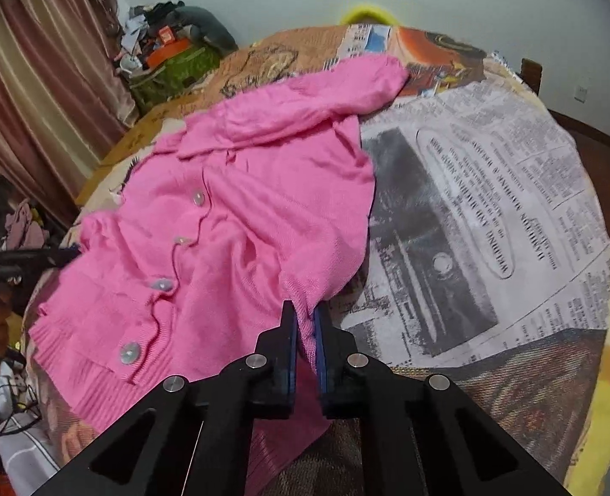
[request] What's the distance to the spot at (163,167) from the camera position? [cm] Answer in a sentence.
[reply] The distance between the lens and the spot at (163,167) is 28.8 centimetres.
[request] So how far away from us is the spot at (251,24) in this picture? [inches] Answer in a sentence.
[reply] In this image, the depth of the spot at (251,24) is roughly 45.1 inches.
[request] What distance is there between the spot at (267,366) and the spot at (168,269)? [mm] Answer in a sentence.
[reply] The Euclidean distance from the spot at (267,366) to the spot at (168,269) measures 114 millimetres.
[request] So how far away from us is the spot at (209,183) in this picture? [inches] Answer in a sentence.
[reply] The range from the camera to the spot at (209,183) is 7.8 inches.
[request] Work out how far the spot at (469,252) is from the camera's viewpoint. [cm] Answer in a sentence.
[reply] Along the camera's viewing axis, the spot at (469,252) is 13.7 centimetres out.
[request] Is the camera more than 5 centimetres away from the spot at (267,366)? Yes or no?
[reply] yes
